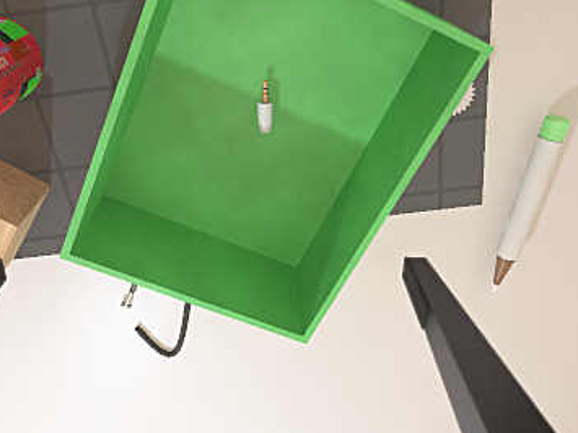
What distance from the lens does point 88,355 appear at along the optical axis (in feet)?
1.539

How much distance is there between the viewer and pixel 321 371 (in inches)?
19.24

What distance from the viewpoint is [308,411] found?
0.512 metres

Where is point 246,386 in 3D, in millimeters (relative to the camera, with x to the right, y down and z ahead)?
(-39, 153, 494)

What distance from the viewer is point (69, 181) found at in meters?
0.385

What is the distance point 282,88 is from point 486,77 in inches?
5.38

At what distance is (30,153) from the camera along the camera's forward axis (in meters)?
0.373

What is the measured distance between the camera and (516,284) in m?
0.449

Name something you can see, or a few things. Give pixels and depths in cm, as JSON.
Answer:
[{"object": "marker", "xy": [529, 192], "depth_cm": 39.0}, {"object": "bolt", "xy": [127, 300], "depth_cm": 43.3}, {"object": "bin", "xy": [209, 150], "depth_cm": 37.5}, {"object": "plug", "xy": [264, 109], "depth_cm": 35.1}]

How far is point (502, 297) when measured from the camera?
1.492 ft

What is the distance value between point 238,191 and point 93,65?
0.132 meters

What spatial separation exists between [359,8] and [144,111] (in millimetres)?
157

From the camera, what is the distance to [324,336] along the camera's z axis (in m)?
0.468

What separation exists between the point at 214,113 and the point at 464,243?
0.718 feet

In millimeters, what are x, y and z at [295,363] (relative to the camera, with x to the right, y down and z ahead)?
(5, 129, 483)
